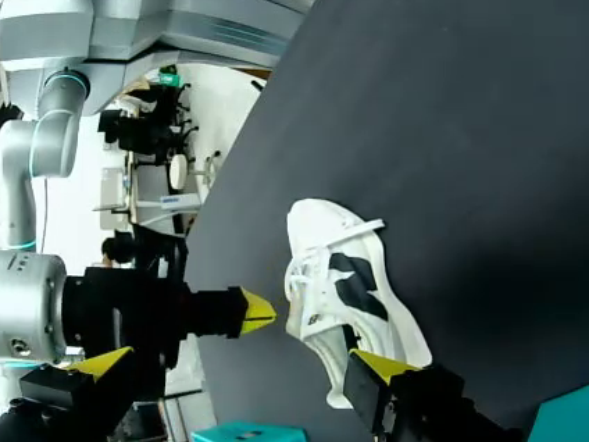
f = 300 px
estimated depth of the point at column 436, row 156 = 0.295m
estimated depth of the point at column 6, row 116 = 2.324m
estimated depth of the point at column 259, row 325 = 0.274m
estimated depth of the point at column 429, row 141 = 0.302m
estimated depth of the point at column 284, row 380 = 0.520m
